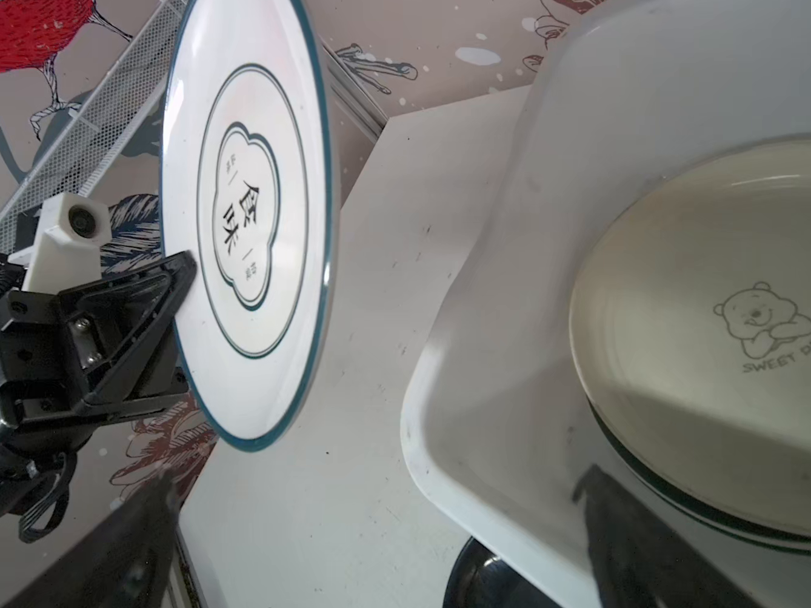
The sideways correction needed to align the end effector with the cream plate at x=766, y=336 is 214 mm right.
The forward distance from the fingertips along the gripper's axis to the cream plate at x=766, y=336 is 119 mm.
